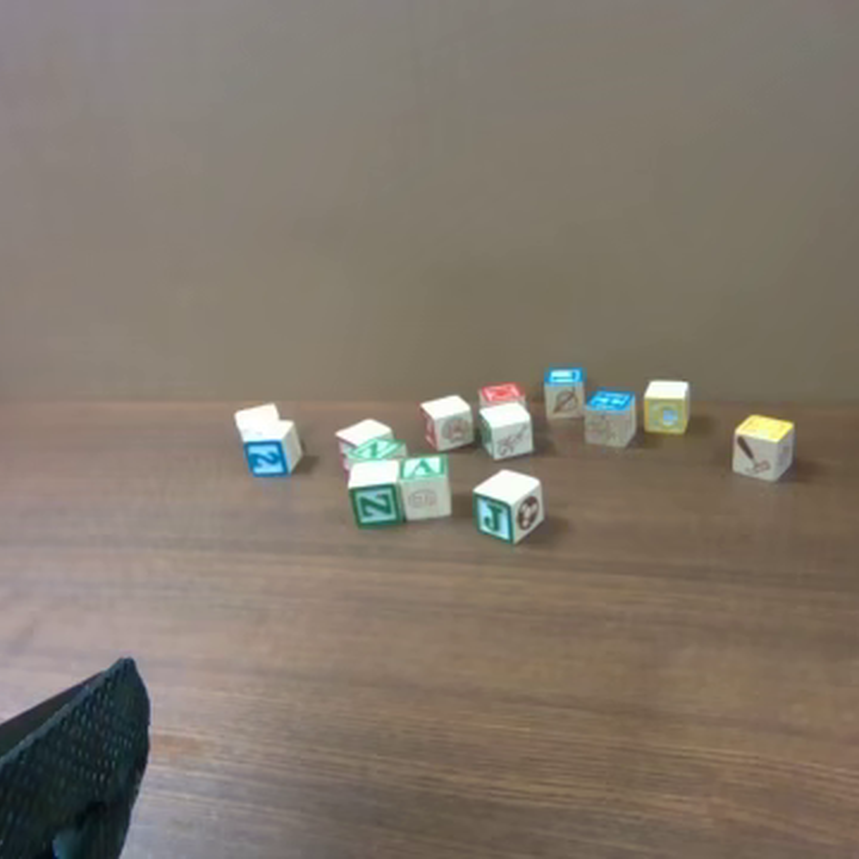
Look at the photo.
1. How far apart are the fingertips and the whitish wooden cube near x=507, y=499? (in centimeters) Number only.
36.0
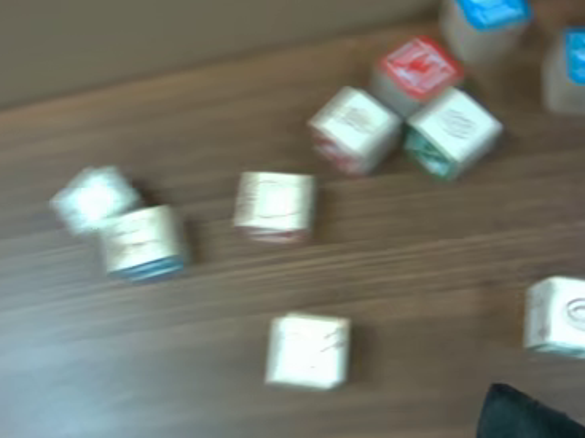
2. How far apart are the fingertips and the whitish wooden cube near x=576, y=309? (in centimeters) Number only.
20.0
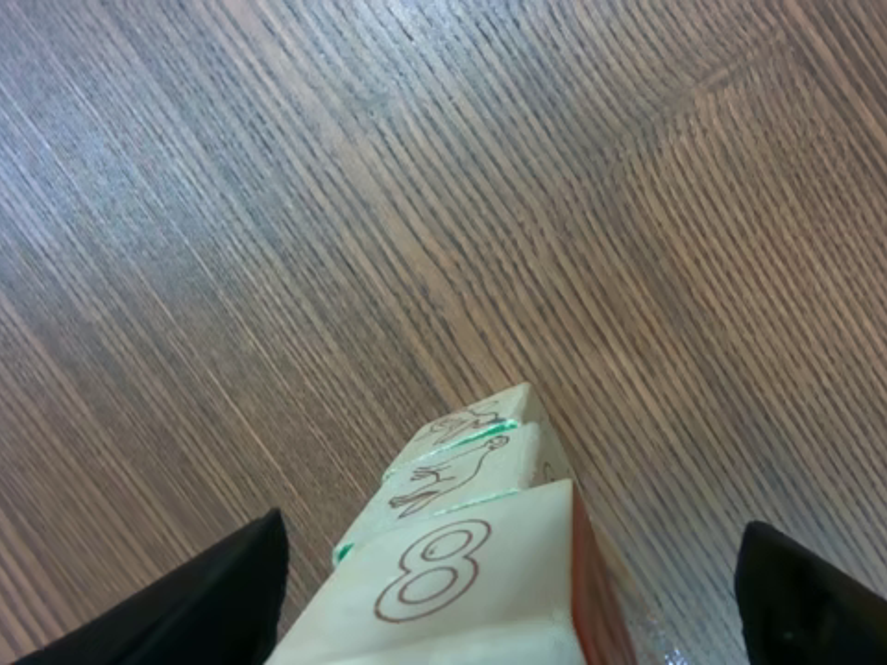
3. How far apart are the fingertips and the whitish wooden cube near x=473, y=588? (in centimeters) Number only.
4.0
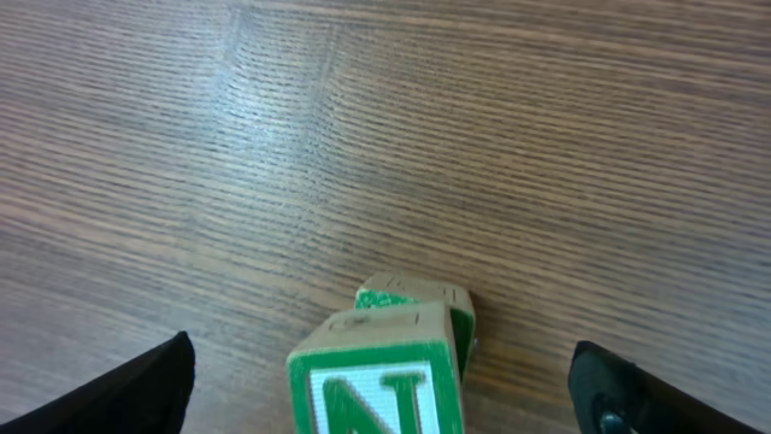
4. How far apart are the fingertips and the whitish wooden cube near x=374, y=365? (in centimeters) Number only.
2.7
